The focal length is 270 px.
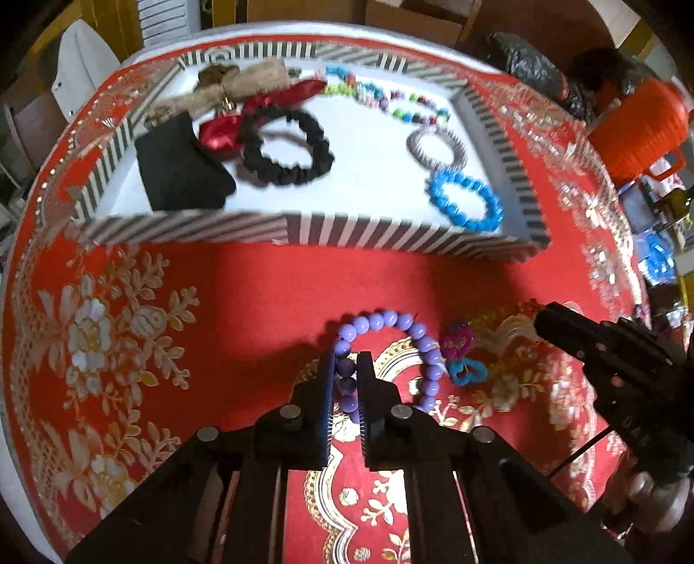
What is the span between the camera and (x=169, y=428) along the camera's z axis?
0.109 metres

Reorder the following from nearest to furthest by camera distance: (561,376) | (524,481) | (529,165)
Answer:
(524,481) < (561,376) < (529,165)

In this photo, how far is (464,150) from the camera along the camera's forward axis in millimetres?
205

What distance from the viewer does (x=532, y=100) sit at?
1.037 feet

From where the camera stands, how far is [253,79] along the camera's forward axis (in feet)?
0.518

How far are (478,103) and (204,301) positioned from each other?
0.319m

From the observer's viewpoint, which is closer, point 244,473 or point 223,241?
point 244,473

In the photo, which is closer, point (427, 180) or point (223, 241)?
point (223, 241)

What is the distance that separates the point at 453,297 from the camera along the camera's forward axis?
0.165 metres

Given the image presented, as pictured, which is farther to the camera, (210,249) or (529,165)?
(529,165)

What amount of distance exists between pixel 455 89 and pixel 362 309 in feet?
0.950

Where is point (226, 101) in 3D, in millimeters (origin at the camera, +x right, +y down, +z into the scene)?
(-102, -160, 166)

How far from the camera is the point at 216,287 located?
138 millimetres

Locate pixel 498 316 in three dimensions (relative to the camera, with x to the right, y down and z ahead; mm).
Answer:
(108, 18, 169)

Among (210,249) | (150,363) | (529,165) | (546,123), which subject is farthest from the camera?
(546,123)

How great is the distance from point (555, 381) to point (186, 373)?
0.881 feet

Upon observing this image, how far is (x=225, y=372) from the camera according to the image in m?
0.126

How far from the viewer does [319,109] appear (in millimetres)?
195

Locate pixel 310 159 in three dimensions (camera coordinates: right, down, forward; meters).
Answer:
(-0.027, -0.096, 0.175)

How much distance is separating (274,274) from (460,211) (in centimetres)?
14.4

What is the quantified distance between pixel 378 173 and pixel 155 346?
187mm

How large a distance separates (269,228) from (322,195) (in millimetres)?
53

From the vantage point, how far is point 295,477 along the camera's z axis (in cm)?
11.6
